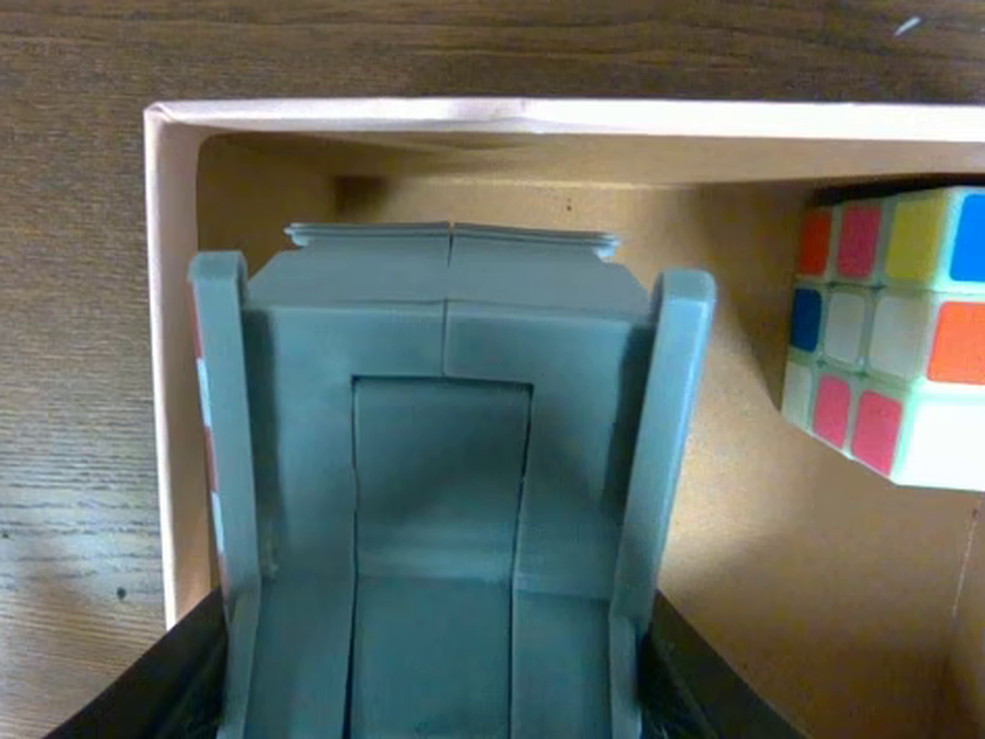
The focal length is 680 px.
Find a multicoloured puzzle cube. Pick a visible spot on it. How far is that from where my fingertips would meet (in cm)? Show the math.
Where the fingertips would meet: pixel (406, 610), depth ~ 9.5 cm
Multicoloured puzzle cube: pixel (936, 357), depth ~ 12.0 cm
Forward = object depth - fingertip depth = 12.0 - 9.5 = 2.5 cm
Right of the fingertips ~ 9.5 cm
Down from the fingertips ~ -3.6 cm
Distance = sqrt(forward**2 + right**2 + down**2) = sqrt(2.5**2 + 9.5**2 + (-3.6)**2) = 10.5 cm
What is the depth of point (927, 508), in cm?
18.3
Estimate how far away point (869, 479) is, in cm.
18.3
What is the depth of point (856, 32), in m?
0.16
